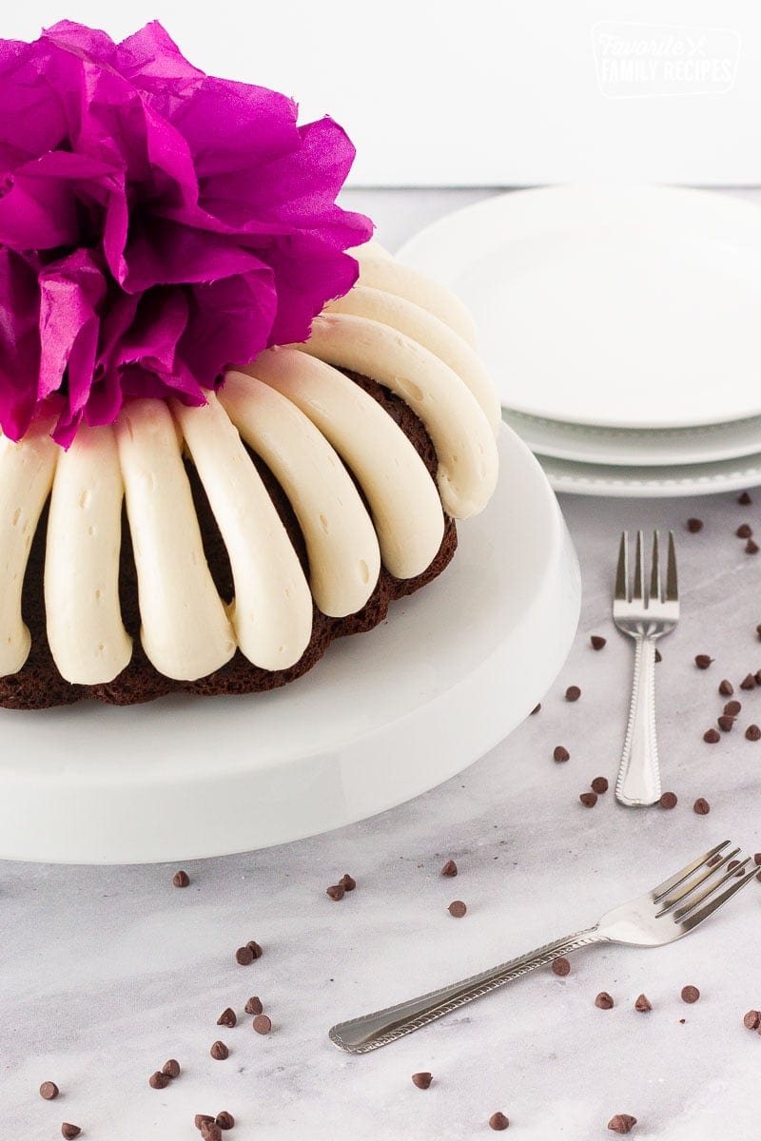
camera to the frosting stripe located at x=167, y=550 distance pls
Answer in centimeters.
It's 59.7 centimeters away.
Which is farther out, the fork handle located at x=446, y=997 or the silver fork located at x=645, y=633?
The silver fork, I'd say.
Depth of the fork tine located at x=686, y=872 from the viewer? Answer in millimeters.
Looks like 678 millimeters.
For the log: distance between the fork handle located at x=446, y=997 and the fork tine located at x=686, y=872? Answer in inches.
It comes to 3.8 inches.
